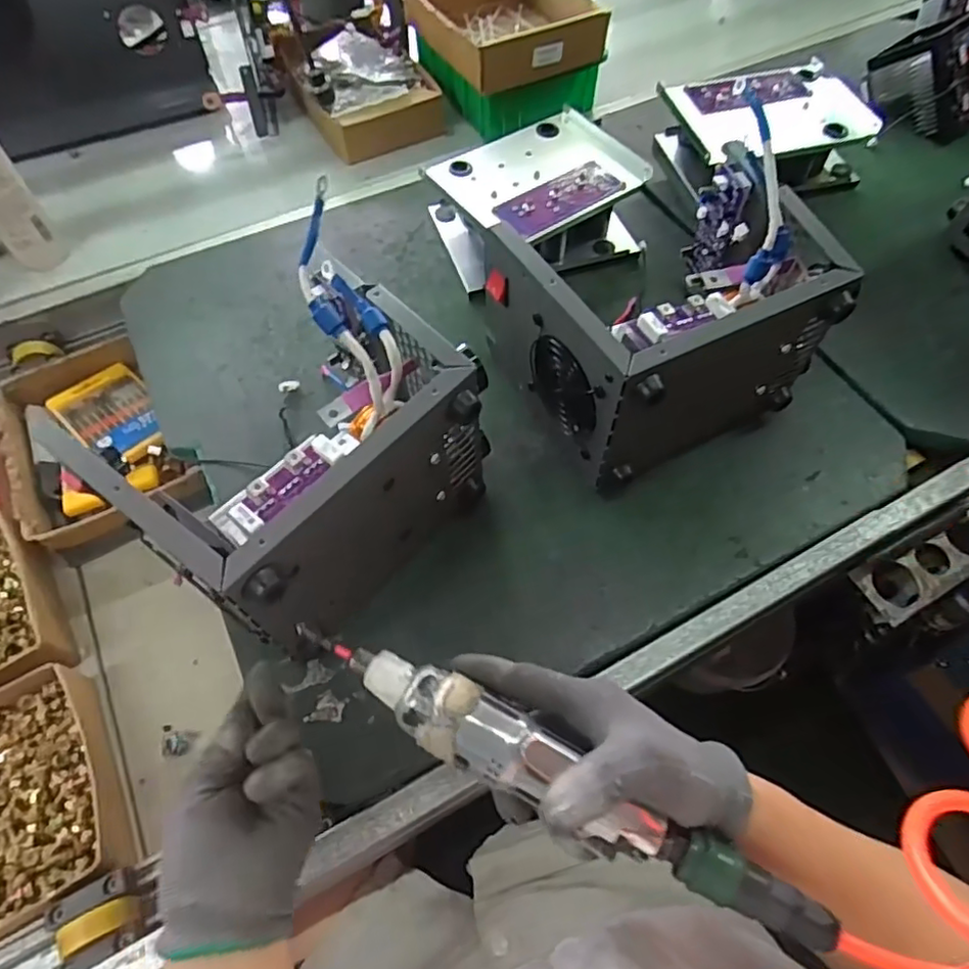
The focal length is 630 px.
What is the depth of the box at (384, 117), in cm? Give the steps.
Opposite edges: (297, 100), (445, 100)
Physical size across the view ≈ 19.2 cm
Size in the image = 445 − 297 = 148 px
Depth = focal length × physical size / size in the image = 630 × 19.2 / 148 = 81.7 cm
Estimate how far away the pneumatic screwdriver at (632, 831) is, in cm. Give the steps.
Opposite edges: (297, 625), (839, 941)
Physical size across the view ≈ 31.8 cm
Size in the image = √((839 − 297)² + (941 − 625)²) = 627 px
Depth = focal length × physical size / size in the image = 630 × 31.8 / 627 = 32.0 cm
